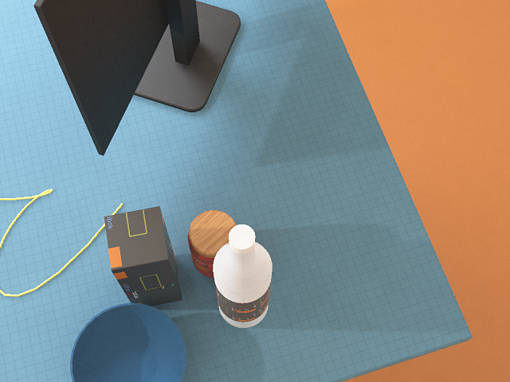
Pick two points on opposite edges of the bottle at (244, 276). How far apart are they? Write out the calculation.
True size ≈ 7.3 cm
Edge pixels: (213, 276), (271, 276)
Apparent size = 271 - 213 = 58 px
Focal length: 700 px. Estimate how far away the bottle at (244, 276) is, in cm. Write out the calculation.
Distance = focal length * true size / apparent size = 700 * 7.3 / 58 = 88.1 cm
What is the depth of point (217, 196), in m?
1.137
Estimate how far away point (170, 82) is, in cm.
121.1
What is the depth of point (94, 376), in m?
1.006
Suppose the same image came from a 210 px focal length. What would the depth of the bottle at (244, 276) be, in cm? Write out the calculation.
Distance = focal length * true size / apparent size = 210 * 7.3 / 58 = 26.4 cm
